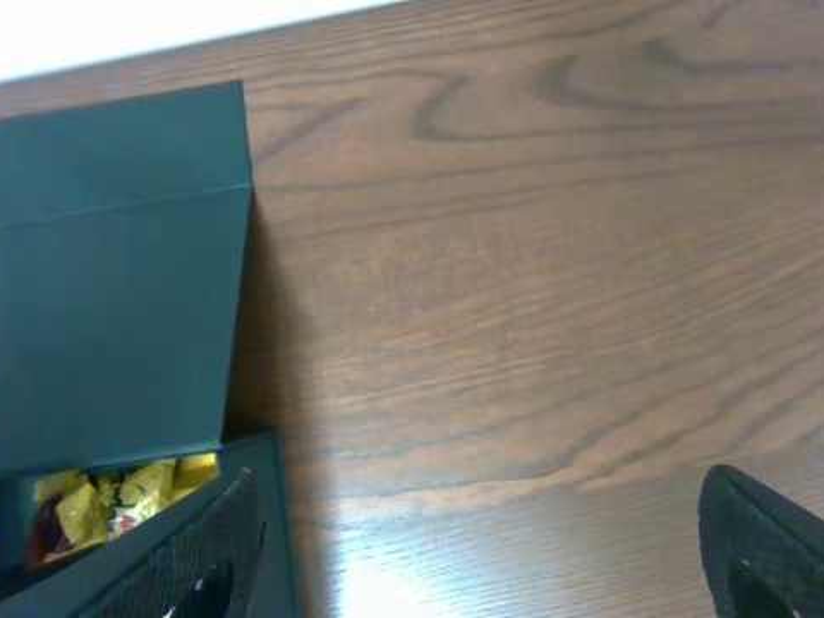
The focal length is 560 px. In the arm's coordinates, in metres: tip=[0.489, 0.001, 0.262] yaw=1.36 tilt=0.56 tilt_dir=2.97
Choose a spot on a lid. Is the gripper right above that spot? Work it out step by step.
Lid: at (83, 309)
Where the gripper would land: (483, 415)
Offset right in the picture ≈ -0.244 m
Offset up in the picture ≈ 0.063 m
Picture right, in the arm's axes = (cos(yaw), sin(yaw)) = (cos(1.36), sin(1.36)) = (0.209, 0.978)
Picture up, in the arm's axes = (-sin(yaw), cos(yaw)) = (-0.978, 0.209)
Move = offset right · picture right + offset up · picture up = -0.244 · (0.209, 0.978) + 0.063 · (-0.978, 0.209) = (-0.113, -0.225) m
Goal = tip + move = (0.489, 0.001) + (-0.113, -0.225) = (0.376, -0.224) m
Distance to move = √((-0.113)² + (-0.225)²) = 0.252 m
Lined up (within 0.02 m)? 0.252 ≥ 0.02, so no
